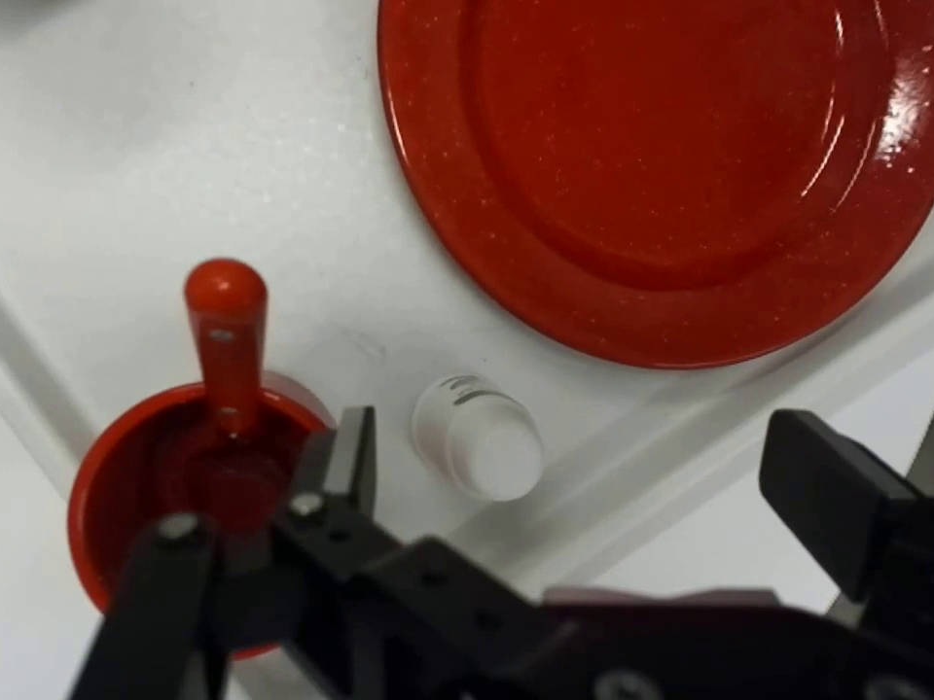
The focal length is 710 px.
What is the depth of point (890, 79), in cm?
31.9
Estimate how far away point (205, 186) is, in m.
0.30
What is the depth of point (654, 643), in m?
0.09
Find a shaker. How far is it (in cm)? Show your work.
Pixel: (480, 441)
Edge pixels: (448, 481), (509, 396)
Span in the image = √((509 - 448)² + (481 - 396)²) = 105 px
Physical span ≈ 3.9 cm
Depth = focal length · physical span / span in the image = 710 · 3.9 / 105 = 26.4 cm
